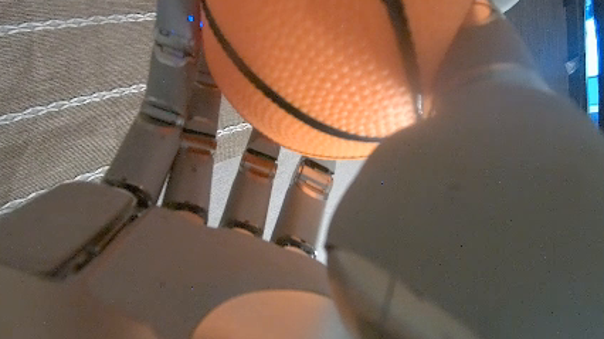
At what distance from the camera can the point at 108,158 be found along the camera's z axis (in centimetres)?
45.6

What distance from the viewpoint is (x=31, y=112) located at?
39.0 centimetres

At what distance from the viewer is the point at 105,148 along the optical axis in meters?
0.452

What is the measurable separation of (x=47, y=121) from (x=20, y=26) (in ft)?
0.391

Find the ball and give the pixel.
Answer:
(348, 20)

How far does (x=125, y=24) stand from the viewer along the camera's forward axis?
1.517 ft

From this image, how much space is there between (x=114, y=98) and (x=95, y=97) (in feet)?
0.083

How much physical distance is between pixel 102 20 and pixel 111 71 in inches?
2.80

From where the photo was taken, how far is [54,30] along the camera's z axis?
0.401 meters

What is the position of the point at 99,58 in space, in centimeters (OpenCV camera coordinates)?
(-30.6, -15.5, 44.1)

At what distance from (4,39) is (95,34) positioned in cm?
10.9

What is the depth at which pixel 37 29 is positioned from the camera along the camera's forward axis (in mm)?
387

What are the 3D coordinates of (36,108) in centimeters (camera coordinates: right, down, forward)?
(-36.4, -7.7, 39.2)

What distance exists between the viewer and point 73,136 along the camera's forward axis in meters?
0.424

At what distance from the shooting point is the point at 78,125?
0.428 metres
